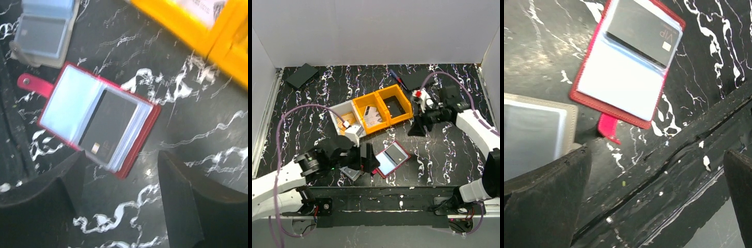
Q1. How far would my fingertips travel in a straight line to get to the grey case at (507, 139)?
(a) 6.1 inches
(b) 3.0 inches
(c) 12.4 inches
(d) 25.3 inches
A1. (a) 6.1 inches

